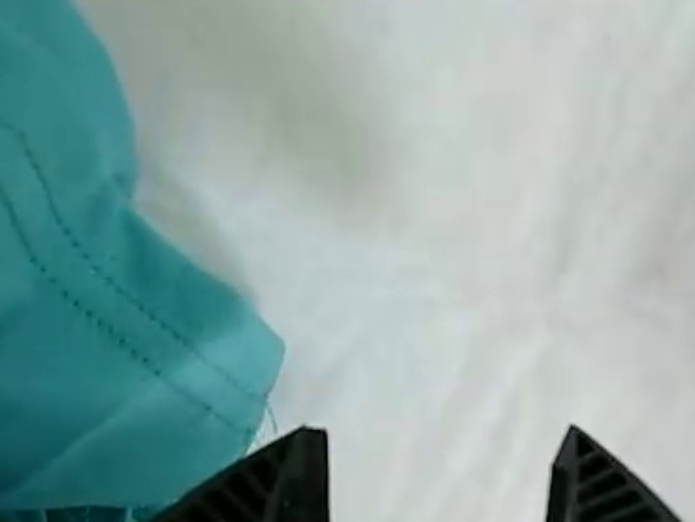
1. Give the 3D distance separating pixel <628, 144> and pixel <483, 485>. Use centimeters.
7.6 centimeters
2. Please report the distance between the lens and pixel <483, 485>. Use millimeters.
178 millimeters
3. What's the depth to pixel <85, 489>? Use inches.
5.5 inches
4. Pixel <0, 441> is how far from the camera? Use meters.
0.128 meters
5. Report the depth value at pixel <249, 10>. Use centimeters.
14.8 centimeters
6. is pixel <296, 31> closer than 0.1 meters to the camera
nope
